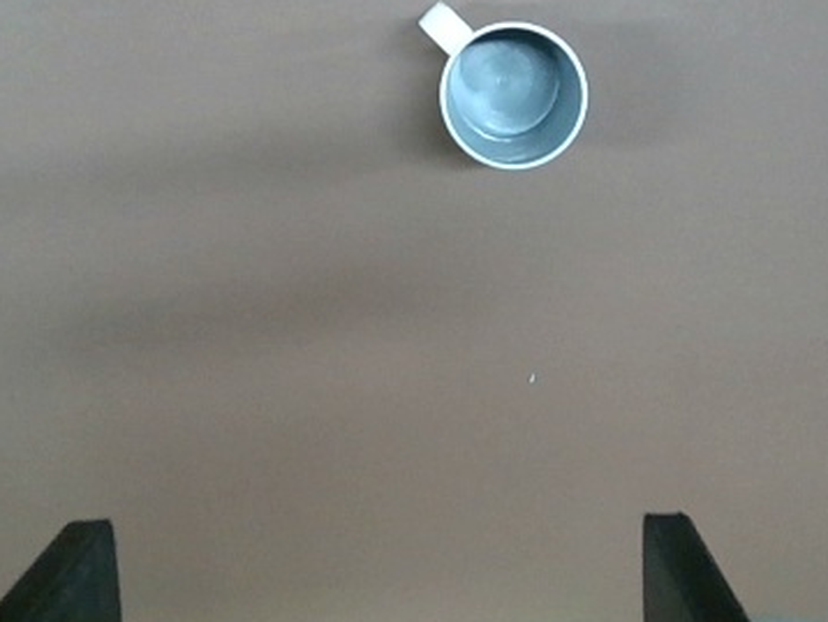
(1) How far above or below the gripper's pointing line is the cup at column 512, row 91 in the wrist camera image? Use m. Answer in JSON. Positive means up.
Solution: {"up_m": 0.084}
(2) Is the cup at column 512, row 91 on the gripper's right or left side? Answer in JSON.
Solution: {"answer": "right"}
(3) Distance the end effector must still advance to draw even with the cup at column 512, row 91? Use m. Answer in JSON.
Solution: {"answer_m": 0.436}
